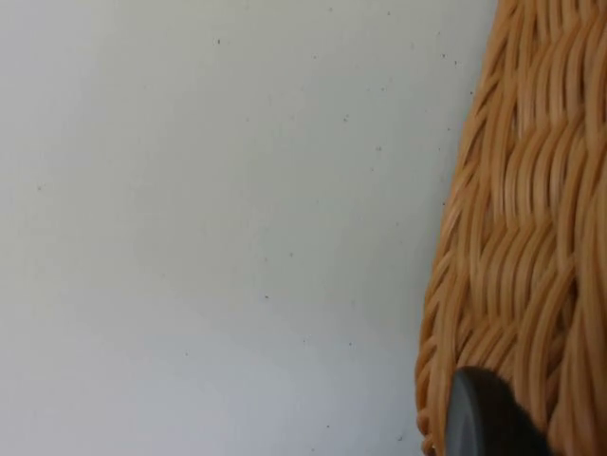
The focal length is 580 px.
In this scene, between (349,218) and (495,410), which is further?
(349,218)

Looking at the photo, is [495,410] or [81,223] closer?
[495,410]

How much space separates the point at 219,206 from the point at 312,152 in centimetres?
4.1

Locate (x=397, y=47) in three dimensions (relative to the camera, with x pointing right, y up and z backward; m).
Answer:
(0.034, 0.073, -0.223)

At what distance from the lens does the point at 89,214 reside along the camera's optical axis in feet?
0.608

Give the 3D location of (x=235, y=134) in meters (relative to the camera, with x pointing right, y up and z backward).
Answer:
(-0.025, 0.037, -0.206)

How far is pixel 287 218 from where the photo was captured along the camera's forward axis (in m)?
0.216

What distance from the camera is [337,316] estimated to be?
224 mm

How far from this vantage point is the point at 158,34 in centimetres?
19.0

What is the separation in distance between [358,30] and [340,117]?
33 millimetres

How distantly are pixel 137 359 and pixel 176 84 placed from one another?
0.306 ft

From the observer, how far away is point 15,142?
17.4 cm

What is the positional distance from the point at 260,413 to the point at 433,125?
127mm

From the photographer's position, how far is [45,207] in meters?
0.179

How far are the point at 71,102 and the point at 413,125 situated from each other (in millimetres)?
120

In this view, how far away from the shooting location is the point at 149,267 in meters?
0.196

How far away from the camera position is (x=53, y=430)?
18.7cm

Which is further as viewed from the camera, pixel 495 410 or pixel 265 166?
pixel 265 166

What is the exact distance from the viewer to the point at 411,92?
223 millimetres

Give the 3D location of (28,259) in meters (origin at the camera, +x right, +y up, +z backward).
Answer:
(-0.085, -0.006, -0.179)

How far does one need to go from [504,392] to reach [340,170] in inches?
5.14
